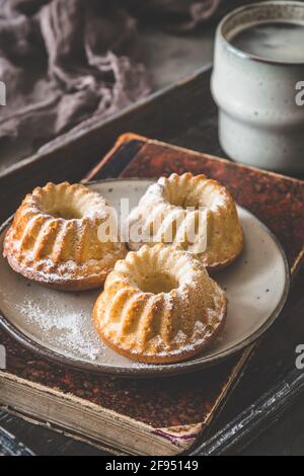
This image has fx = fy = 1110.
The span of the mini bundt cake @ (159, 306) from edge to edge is seven centimetres.
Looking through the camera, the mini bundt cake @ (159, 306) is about sixty-one centimetres away.
